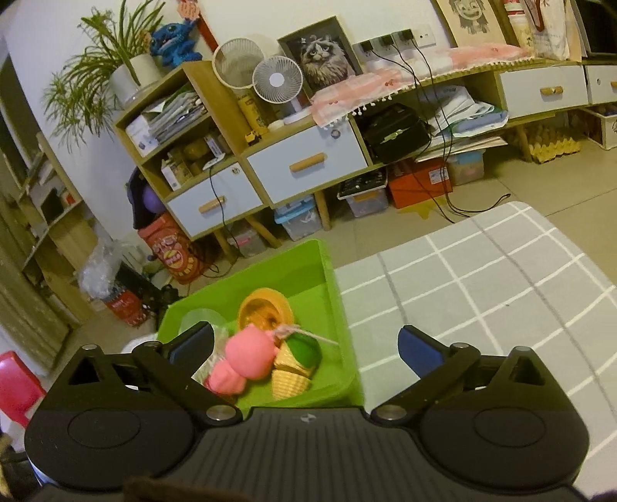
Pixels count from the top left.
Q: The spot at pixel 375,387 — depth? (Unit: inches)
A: 9.2 in.
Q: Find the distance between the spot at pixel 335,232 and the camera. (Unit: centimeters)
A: 107.5 cm.
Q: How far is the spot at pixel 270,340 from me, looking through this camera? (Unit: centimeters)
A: 28.0 cm.
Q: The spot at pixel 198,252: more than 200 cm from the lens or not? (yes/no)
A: No.
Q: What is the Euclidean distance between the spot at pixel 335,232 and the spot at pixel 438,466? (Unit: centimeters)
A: 105.1 cm.
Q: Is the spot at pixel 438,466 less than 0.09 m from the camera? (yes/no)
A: Yes.
